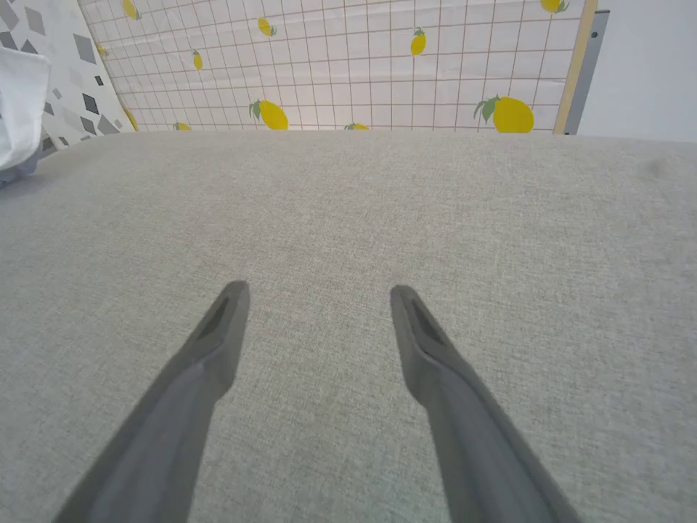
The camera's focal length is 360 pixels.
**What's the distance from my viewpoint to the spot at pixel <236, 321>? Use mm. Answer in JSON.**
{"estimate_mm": 89}

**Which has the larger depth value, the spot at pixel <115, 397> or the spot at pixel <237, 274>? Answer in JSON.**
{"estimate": "spot at pixel <237, 274>"}

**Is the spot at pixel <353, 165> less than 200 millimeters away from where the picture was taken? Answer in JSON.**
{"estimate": false}

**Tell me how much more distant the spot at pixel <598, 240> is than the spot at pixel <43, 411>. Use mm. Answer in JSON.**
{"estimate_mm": 51}

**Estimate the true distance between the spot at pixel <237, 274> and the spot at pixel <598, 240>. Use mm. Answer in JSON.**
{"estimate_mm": 202}

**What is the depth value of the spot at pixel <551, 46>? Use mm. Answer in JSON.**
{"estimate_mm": 687}

